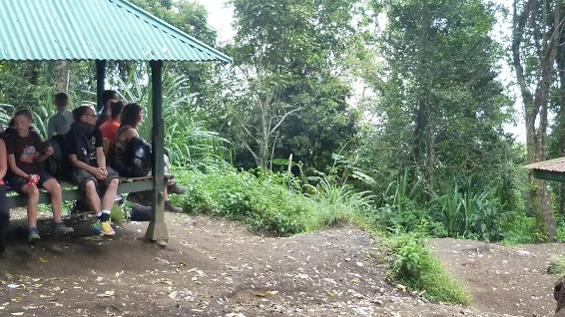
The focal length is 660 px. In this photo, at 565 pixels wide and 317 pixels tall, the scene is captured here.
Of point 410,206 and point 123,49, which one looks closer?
point 123,49

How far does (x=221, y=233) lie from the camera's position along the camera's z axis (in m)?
8.95

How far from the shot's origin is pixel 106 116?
25.8ft

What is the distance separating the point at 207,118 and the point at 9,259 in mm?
9956

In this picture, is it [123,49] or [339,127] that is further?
[339,127]

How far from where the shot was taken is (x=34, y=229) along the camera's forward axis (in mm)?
6461

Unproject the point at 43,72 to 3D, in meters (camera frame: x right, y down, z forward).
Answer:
(-4.89, -1.79, 13.91)

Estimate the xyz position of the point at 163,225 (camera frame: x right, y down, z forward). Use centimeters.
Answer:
(-127, 71, 726)

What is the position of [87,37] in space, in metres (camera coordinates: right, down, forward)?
(-1.85, -1.17, 6.40)

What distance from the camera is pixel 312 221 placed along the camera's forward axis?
1016 centimetres

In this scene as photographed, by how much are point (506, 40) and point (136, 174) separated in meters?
11.6

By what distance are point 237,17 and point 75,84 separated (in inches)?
153

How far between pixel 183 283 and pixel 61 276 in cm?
107

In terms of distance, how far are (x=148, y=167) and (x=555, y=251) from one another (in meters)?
8.45

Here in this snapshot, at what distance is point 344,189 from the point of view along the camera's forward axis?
13744 mm

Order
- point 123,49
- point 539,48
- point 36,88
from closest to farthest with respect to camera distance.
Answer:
point 123,49 < point 36,88 < point 539,48

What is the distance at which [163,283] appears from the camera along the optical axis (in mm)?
6309

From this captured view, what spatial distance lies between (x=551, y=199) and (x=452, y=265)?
11166 millimetres

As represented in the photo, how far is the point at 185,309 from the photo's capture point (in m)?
5.68

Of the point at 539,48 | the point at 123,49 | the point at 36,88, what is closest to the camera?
the point at 123,49

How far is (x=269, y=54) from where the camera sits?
15.2 meters

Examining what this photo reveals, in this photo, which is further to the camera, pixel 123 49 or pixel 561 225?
pixel 561 225

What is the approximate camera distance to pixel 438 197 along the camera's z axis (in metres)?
14.8
